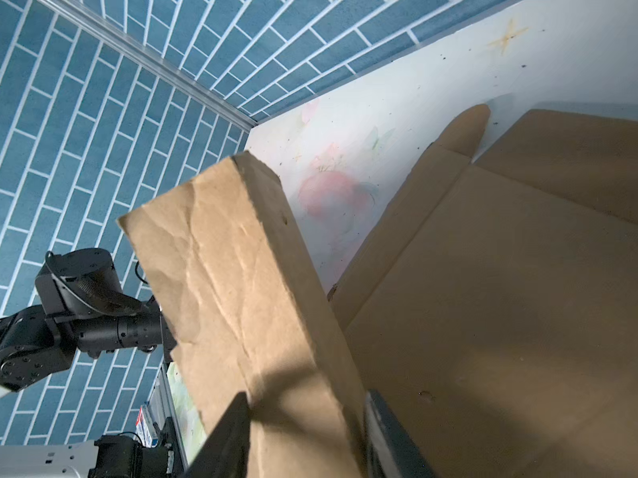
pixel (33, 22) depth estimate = 54.4 centimeters
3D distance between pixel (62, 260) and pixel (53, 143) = 47.2 centimeters
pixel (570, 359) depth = 17.2 centimeters
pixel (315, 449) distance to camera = 8.2 centimeters
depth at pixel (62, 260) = 29.6 centimeters
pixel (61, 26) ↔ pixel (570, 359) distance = 95.7 centimeters
